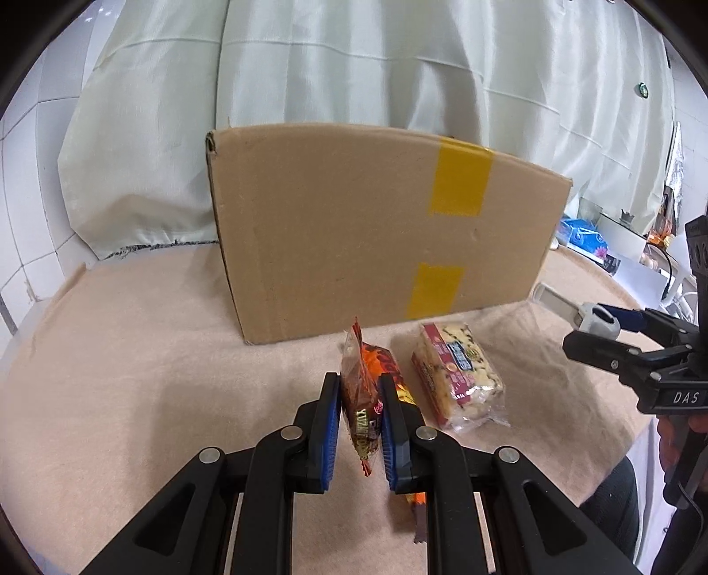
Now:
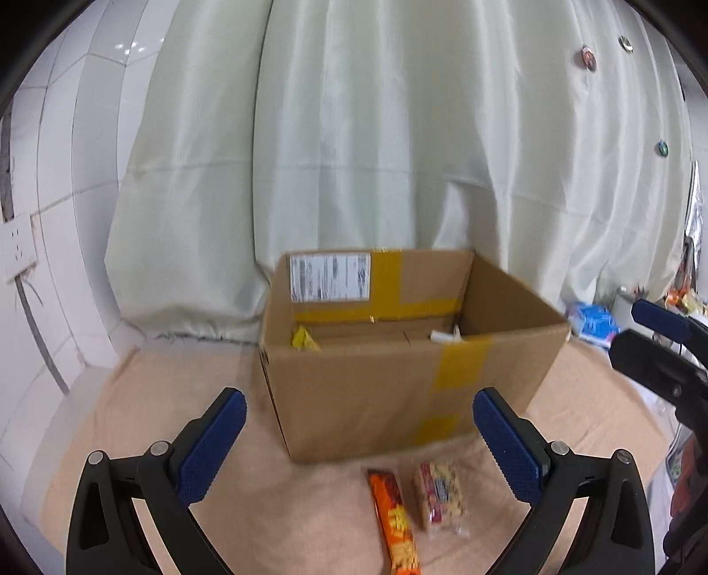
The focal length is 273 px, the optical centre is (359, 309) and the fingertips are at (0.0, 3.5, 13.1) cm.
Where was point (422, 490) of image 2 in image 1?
[433, 357]
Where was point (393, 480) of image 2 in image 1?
[387, 354]
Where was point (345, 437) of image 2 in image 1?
[318, 289]
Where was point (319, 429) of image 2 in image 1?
[281, 266]
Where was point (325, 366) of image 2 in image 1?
[289, 145]
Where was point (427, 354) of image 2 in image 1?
[420, 147]
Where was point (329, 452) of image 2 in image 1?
[296, 322]
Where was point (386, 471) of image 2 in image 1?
[376, 346]
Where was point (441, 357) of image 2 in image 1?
[437, 158]
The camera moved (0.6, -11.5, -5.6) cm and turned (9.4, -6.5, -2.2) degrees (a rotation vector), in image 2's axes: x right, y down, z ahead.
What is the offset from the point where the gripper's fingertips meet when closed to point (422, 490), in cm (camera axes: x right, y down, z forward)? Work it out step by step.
Match in image 1: (433, 357)
Lens distortion: too large to triangulate
Depth: about 21.7 cm
Right of the camera: about 6.2 cm
Down from the camera: about 17.6 cm
From the fingertips = (right, down, depth) - fingertips = (6.2, 17.6, 21.7) - (0.0, 3.5, 13.1) = (6.2, 14.1, 8.6) cm
Between the fingers? no
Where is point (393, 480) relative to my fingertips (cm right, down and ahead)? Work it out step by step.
Match in image 1: (387, 354)
Lens distortion: too large to triangulate
Depth: about 24.3 cm
Right of the camera: about 3.6 cm
Down from the camera: about 17.9 cm
From the fingertips = (right, down, depth) - fingertips = (3.6, 17.9, 24.3) - (0.0, 3.5, 13.1) = (3.6, 14.4, 11.2) cm
Between the fingers? no
